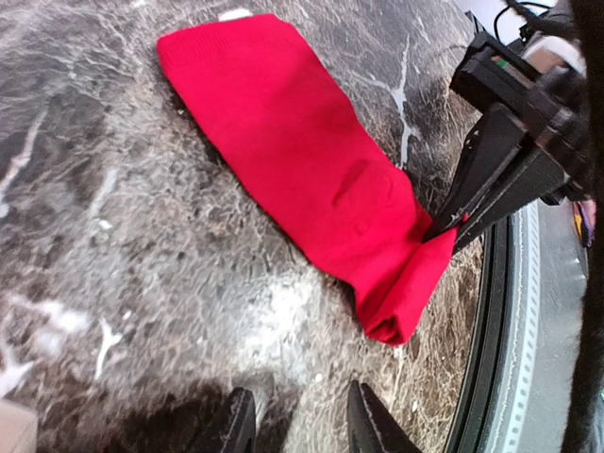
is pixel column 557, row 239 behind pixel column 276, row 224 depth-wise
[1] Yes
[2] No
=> 1
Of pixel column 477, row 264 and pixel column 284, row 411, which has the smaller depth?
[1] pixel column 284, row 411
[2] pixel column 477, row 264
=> 1
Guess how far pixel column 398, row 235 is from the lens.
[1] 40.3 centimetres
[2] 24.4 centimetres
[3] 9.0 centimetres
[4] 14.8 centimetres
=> 4
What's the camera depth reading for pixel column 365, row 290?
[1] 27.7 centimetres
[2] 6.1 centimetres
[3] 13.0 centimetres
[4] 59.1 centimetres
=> 3
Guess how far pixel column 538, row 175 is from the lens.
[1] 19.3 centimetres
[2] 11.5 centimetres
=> 2
